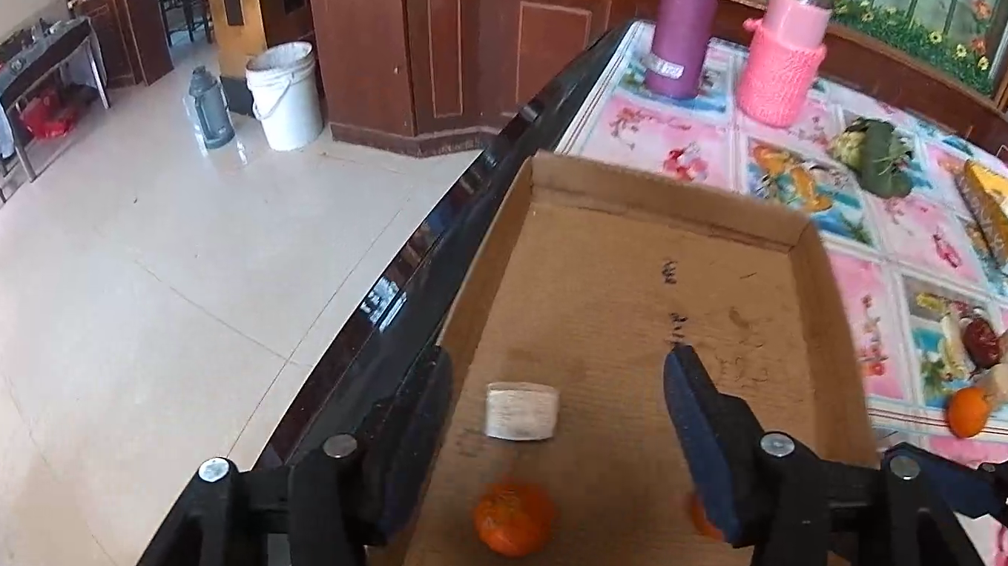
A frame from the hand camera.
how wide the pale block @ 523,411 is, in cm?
Somewhere near 3.1 centimetres.

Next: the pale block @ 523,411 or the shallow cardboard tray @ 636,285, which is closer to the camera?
The pale block is the nearer one.

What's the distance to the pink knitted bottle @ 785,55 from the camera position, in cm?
About 39.8 centimetres from the camera.

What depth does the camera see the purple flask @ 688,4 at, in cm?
Maybe 40.5 centimetres.

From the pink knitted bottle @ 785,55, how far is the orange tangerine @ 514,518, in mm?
Approximately 455 millimetres.

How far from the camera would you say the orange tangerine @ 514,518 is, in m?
It's about 0.148 metres away.

